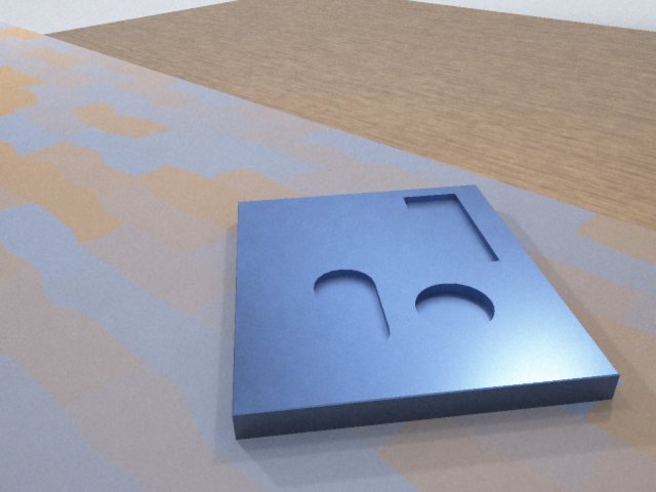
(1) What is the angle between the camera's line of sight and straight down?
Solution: 58°
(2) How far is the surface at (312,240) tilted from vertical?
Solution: 90°
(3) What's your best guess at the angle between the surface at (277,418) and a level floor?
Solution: 90°
